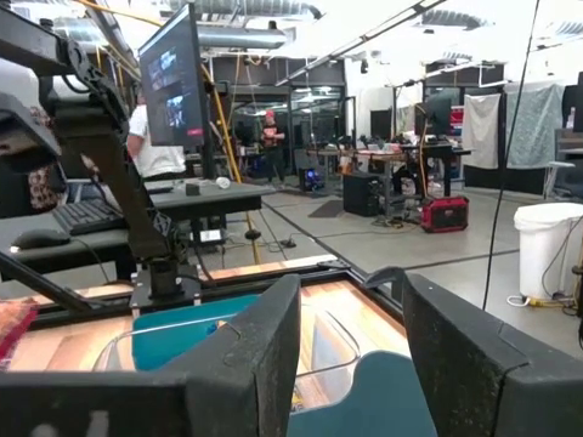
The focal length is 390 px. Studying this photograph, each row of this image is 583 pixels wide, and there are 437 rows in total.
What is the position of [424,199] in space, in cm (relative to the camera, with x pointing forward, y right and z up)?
(458.3, 158.7, 22.3)

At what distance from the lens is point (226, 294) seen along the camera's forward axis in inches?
30.82

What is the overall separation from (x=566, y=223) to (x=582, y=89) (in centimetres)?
107.7

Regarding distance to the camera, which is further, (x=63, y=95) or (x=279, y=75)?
(x=279, y=75)

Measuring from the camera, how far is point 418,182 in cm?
472.6

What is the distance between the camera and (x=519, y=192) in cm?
545.9

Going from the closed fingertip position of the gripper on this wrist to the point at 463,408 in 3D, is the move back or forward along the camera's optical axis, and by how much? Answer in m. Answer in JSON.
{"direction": "back", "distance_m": 0.037}

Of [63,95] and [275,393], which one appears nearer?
[275,393]

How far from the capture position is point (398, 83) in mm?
5726

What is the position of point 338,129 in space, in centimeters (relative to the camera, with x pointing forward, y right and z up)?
(593.3, 71.9, 134.8)

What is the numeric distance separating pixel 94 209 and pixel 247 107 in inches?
188.67

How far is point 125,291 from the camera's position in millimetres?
824

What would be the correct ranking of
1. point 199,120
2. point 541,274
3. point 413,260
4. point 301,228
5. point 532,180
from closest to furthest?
point 199,120, point 541,274, point 413,260, point 301,228, point 532,180

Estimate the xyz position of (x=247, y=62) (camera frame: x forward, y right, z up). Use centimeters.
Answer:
(579.1, -63.1, 227.0)

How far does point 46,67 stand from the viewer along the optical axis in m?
0.436

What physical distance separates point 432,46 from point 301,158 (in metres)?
2.493

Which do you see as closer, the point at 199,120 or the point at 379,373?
the point at 379,373

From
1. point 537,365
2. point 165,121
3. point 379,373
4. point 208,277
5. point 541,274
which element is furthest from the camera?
point 541,274

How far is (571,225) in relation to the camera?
2.207m

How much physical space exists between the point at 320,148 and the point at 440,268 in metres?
3.196

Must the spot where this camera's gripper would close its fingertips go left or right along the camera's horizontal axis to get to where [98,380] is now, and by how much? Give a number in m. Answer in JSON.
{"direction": "left", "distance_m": 0.035}

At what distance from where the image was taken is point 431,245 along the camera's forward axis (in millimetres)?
3735

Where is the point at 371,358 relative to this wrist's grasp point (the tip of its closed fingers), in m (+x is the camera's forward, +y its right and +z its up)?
(0.230, 0.052, -0.103)

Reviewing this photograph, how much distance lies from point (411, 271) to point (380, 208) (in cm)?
203.2

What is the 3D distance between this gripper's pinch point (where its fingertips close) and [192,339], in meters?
0.446

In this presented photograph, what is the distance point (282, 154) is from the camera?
5.951m

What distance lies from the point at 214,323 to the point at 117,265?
0.594 metres
